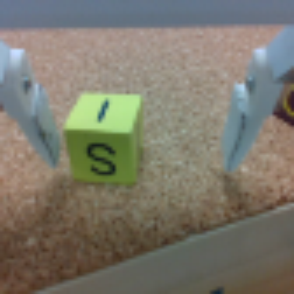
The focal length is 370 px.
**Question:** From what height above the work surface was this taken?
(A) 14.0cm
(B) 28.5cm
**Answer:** (A) 14.0cm

